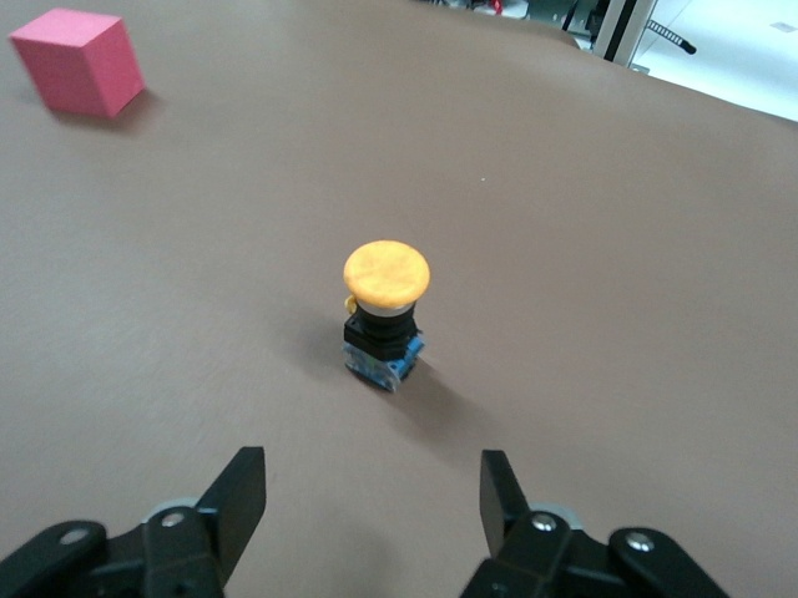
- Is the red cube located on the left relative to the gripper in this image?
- yes
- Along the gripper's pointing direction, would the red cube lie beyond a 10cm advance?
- yes
